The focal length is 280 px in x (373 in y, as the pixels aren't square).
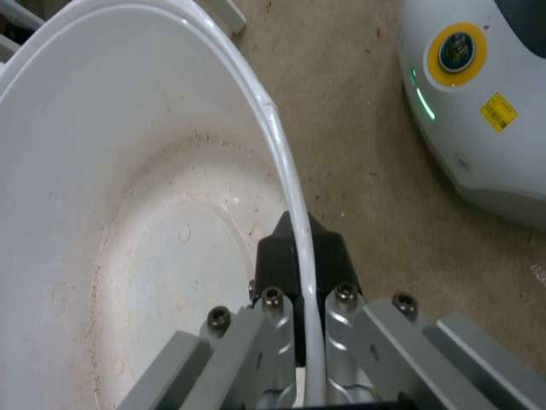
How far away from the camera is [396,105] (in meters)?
0.742

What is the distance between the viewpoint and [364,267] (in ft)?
2.452

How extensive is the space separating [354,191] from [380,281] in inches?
7.63

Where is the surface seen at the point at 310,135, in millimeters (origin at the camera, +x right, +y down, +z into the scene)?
(116, -163, 853)

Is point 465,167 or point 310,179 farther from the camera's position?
point 310,179

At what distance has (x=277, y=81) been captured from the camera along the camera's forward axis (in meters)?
0.928

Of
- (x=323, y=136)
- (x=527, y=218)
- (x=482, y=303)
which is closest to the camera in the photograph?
(x=527, y=218)

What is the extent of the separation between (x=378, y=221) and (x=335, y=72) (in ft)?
1.177

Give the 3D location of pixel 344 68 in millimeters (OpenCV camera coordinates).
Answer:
(212, -307, 823)

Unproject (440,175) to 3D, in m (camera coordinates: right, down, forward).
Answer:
(0.412, -0.058, 0.680)

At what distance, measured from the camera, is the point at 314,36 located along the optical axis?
2.886 ft

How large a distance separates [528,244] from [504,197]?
183mm

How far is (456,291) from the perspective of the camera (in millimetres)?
644

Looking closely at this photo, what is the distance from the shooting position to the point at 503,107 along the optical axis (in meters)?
0.432

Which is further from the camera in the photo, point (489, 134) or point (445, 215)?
point (445, 215)

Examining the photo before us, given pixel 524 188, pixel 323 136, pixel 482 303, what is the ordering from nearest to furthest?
pixel 524 188
pixel 482 303
pixel 323 136

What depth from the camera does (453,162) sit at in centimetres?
53.6

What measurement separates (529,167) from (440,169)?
25.4cm

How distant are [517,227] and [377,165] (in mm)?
313

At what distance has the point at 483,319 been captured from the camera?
24.20 inches

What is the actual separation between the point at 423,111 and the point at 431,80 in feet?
0.242

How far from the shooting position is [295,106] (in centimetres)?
88.8
